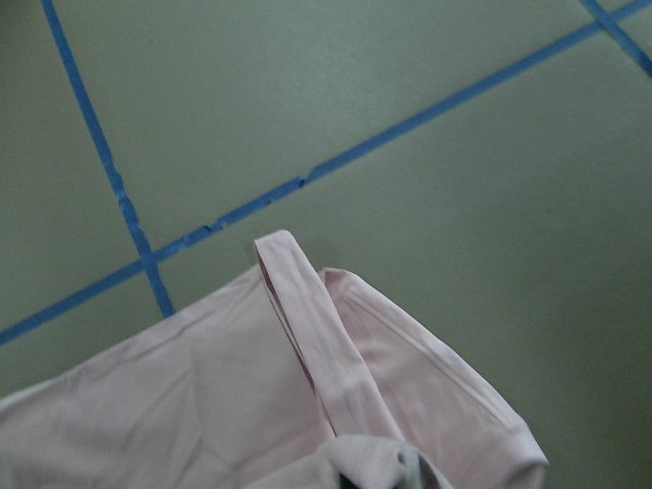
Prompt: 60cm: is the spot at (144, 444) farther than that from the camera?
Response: No.

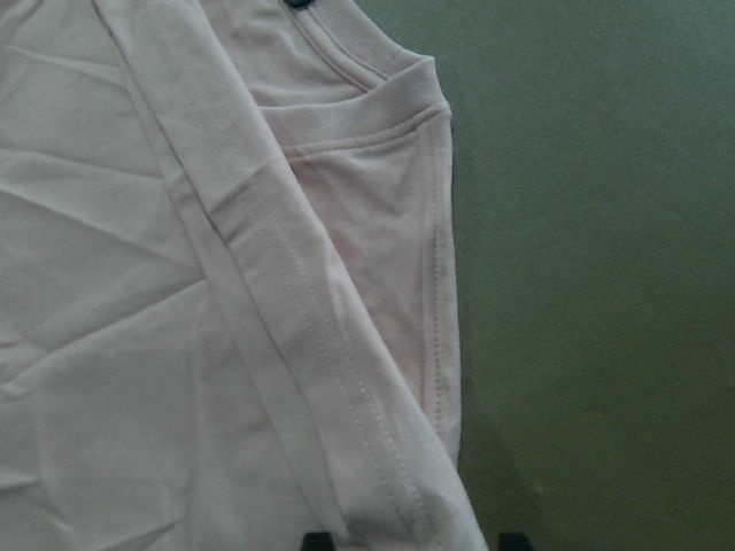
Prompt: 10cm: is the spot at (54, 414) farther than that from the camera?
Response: Yes.

